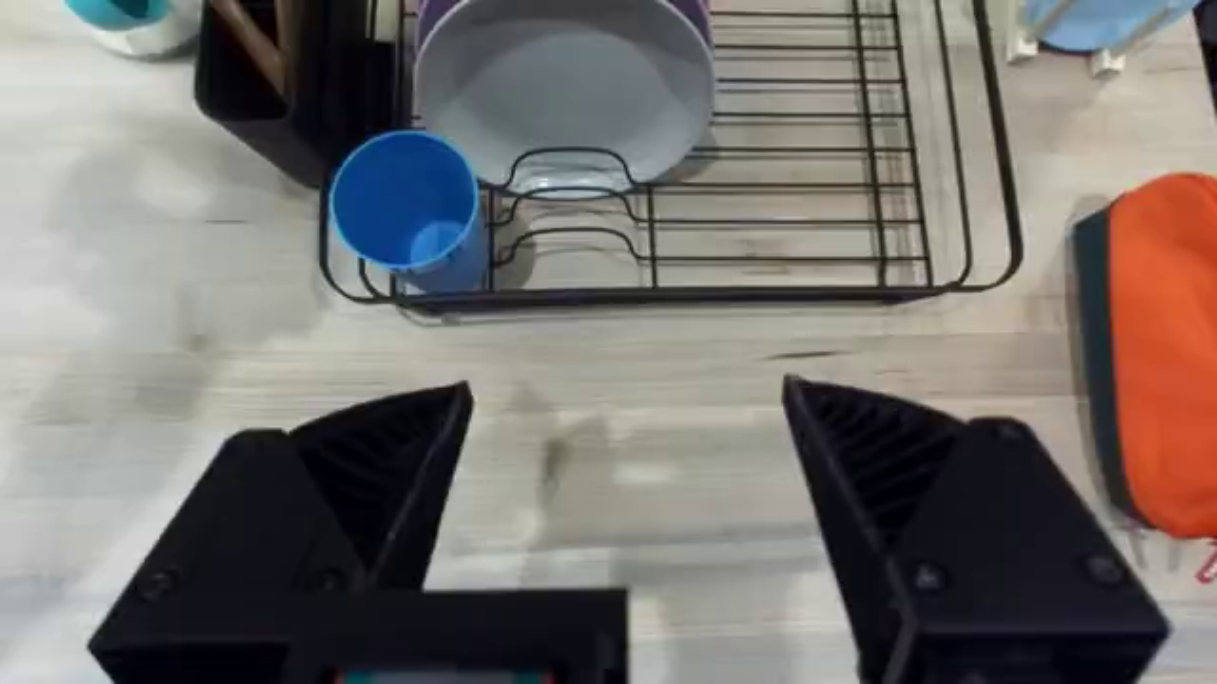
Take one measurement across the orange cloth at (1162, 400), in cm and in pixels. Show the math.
Physical size ≈ 22.1 cm
Edge pixels: (1162, 179), (1162, 529)
Size in pixels = 529 - 179 = 350 px
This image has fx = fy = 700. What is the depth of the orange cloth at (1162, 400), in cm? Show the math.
Distance = focal length · physical size / size in pixels = 700 · 22.1 / 350 = 44.2 cm
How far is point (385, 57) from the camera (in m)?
0.469
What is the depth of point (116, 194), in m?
0.477
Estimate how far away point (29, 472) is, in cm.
43.6
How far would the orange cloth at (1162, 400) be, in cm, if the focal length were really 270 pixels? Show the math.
Distance = focal length · physical size / size in pixels = 270 · 22.1 / 350 = 17.0 cm
